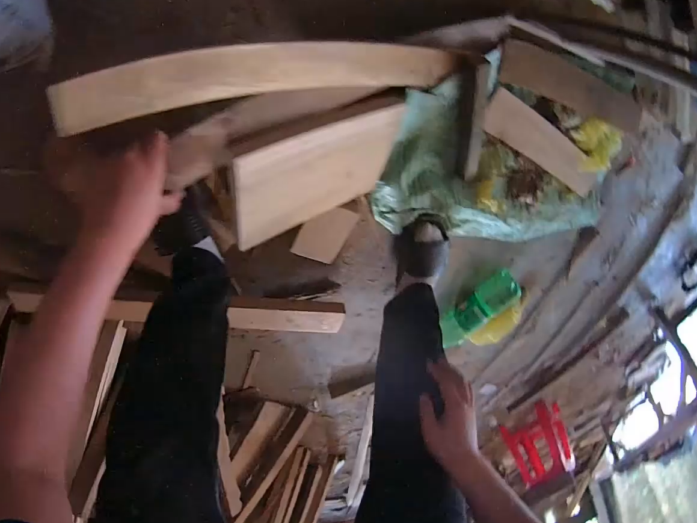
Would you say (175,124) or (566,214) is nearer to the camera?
(175,124)

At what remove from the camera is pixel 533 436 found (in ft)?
6.466

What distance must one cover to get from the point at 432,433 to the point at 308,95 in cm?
46.3

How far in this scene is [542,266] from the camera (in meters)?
0.953

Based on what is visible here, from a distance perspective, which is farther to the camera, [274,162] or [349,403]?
[349,403]

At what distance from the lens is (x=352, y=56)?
39.7 centimetres

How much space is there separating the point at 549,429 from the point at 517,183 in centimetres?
178.8

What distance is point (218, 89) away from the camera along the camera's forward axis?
0.331m

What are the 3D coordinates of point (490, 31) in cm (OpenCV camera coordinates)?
(25.4, -37.9, 50.0)

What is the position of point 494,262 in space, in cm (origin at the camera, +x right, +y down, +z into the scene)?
(41.2, -0.3, 98.9)

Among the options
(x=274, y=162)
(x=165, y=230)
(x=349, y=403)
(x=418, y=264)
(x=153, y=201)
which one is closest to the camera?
(x=153, y=201)

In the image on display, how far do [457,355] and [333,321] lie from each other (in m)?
0.632

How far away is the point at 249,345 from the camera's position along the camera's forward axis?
95.9 centimetres

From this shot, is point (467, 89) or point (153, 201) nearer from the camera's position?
point (153, 201)

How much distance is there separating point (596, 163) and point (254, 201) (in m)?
0.821

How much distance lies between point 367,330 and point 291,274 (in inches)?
13.33

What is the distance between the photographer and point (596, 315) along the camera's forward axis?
4.292ft

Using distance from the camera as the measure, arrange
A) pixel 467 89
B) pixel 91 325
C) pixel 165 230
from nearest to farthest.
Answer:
pixel 91 325, pixel 467 89, pixel 165 230

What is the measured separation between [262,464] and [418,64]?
1219 millimetres

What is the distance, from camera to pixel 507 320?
107.6 centimetres

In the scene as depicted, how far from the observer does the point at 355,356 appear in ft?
3.674

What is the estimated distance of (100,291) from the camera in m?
0.273

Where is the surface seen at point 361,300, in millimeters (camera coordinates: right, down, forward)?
(34, 95, 920)
